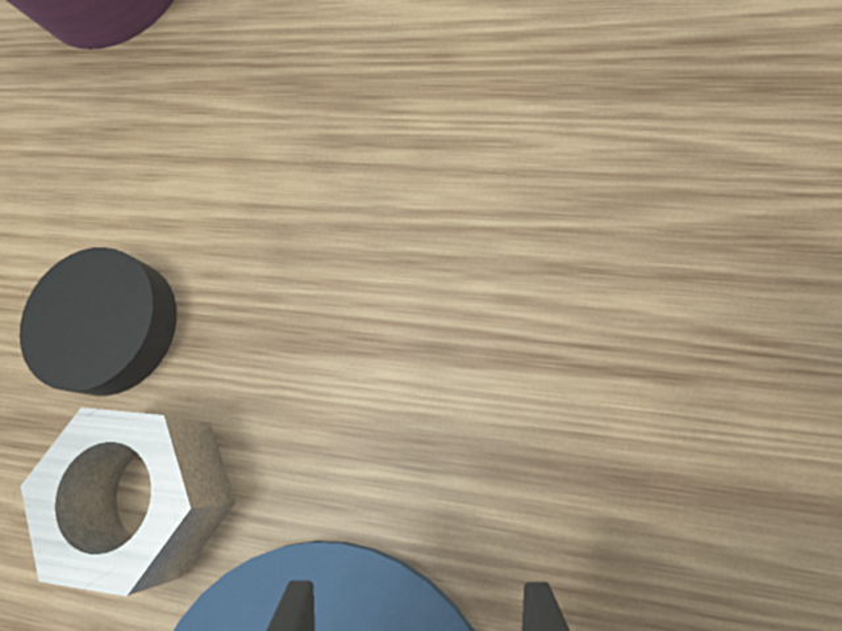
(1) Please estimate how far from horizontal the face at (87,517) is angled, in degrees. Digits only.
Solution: 90
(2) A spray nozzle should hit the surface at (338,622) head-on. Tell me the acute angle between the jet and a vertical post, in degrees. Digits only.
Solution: 0
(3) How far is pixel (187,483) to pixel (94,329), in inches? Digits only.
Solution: 2
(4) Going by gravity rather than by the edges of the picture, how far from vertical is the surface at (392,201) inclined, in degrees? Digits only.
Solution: 90
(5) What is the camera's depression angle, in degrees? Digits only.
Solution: 72
